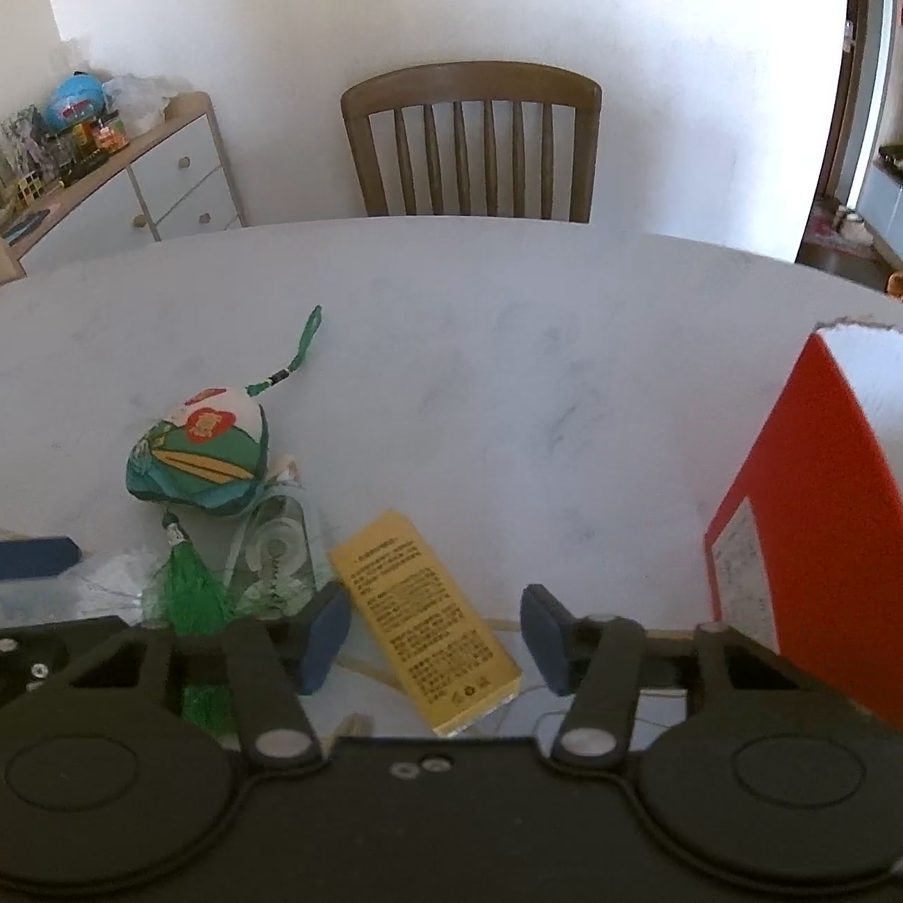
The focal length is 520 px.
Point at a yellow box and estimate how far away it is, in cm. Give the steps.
Pixel: (427, 619)
Endpoints: (382, 650), (463, 594)
Size in pixels = √((463 − 382)² + (650 − 594)²) = 98 px
Real size ≈ 3.1 cm
Distance from the camera = focal length × real size ÷ size in pixels = 520 × 3.1 ÷ 98 = 16.4 cm
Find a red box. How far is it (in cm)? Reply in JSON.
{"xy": [823, 555], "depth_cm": 10.3}
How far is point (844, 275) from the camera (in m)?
1.58
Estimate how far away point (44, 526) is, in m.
0.23
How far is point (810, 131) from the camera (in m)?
0.67
